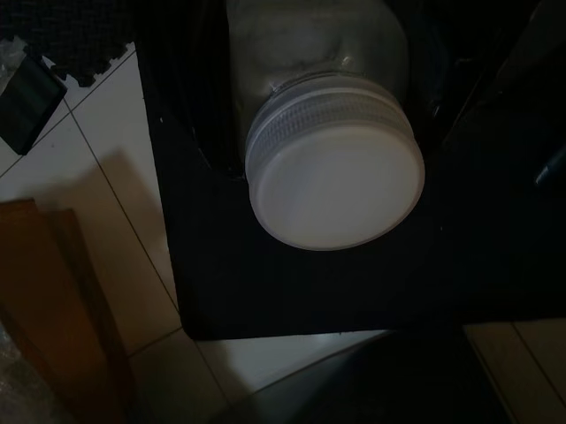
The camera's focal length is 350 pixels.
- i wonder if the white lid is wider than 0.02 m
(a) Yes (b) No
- a
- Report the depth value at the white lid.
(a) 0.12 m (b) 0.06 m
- b
